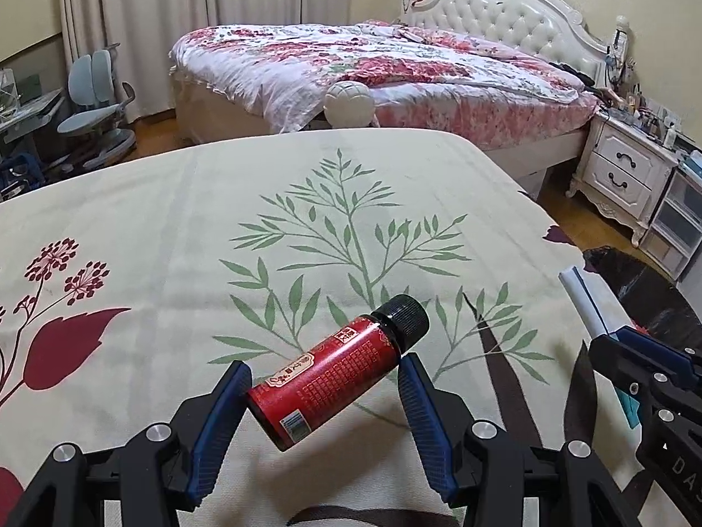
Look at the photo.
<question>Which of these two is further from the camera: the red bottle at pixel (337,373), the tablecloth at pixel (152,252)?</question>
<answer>The tablecloth is the farther one.</answer>
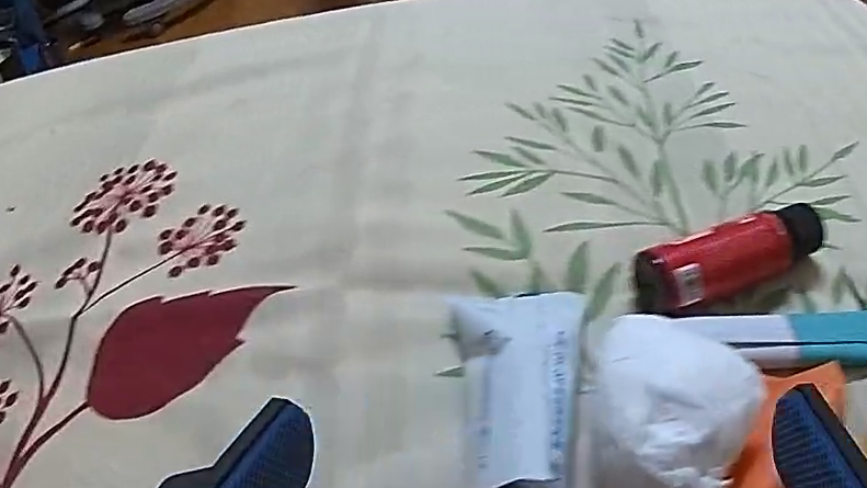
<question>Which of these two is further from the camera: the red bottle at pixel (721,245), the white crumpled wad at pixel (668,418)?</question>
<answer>The red bottle is the farther one.</answer>
